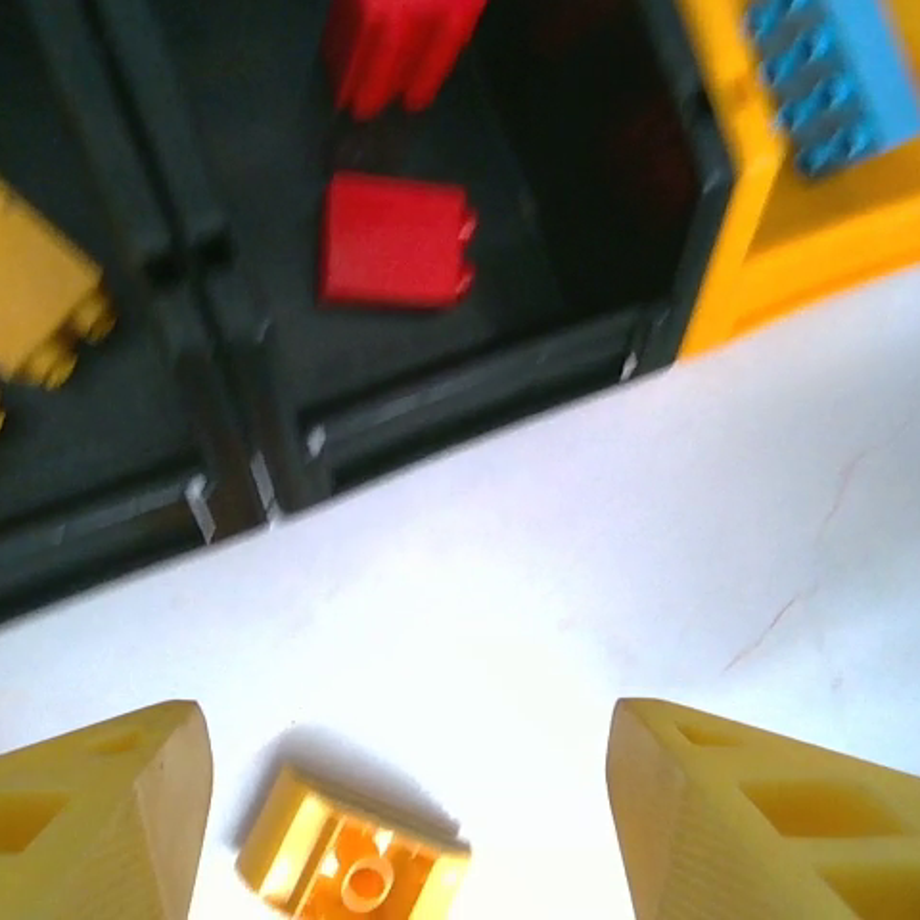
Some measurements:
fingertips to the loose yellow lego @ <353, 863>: 135 mm
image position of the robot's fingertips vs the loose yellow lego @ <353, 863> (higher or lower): higher
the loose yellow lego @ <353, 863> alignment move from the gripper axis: 14 mm left / 116 mm down
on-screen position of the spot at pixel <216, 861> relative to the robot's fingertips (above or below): below
